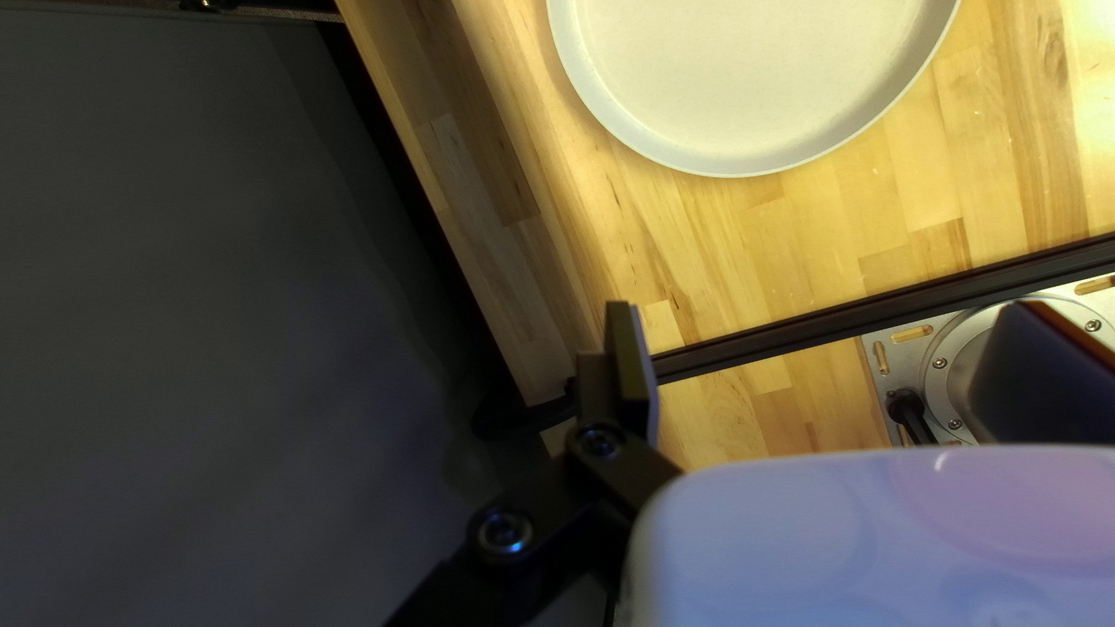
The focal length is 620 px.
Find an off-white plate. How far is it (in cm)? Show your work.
Location: (733, 86)
Opposite edges: (575, 88), (906, 88)
Size in the image = 906 - 575 = 331 px
Physical size ≈ 21.4 cm
Distance = focal length * physical size / size in the image = 620 * 21.4 / 331 = 40.1 cm
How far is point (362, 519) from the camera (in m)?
0.476
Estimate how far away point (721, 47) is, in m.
0.409
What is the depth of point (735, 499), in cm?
7.3
